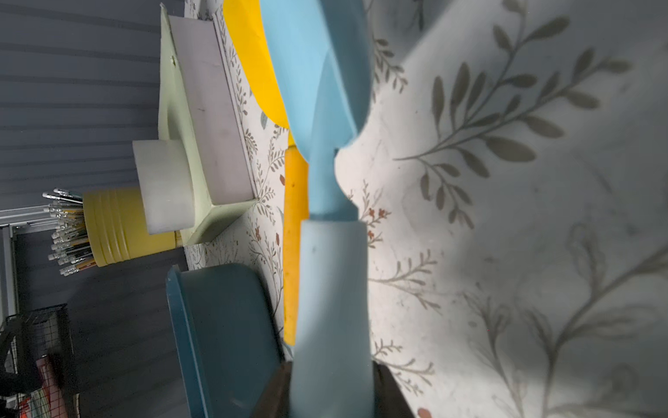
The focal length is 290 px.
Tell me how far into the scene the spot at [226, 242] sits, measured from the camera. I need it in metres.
0.39
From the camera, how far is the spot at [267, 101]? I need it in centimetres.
18
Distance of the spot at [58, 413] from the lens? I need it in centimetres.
52
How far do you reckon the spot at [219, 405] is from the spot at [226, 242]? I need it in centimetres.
21
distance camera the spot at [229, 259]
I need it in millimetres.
387
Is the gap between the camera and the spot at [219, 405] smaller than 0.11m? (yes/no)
No.
